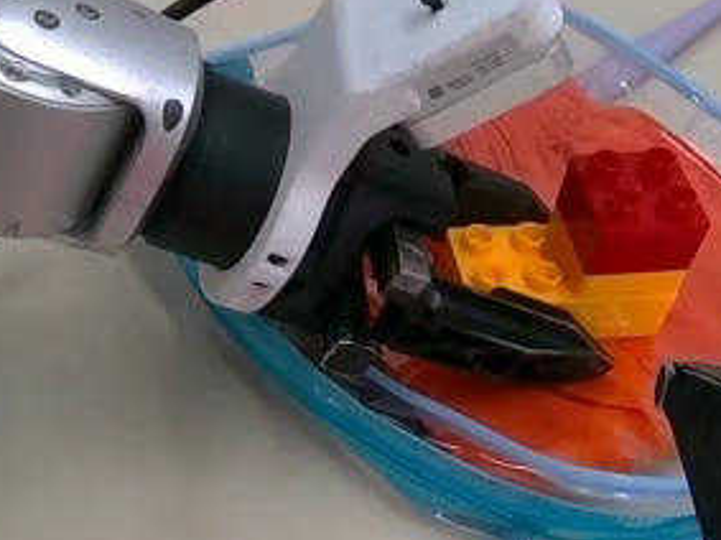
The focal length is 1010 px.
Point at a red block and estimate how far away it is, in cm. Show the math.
Location: (630, 207)
Edge pixels: (559, 215), (701, 207)
Size in pixels = sqrt((701 - 559)^2 + (215 - 207)^2) = 142 px
Physical size: about 4.1 cm
Distance from the camera = focal length * physical size / size in pixels = 1010 * 4.1 / 142 = 29.2 cm
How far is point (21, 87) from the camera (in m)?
0.215
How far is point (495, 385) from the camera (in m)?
0.307
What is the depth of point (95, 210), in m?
0.250
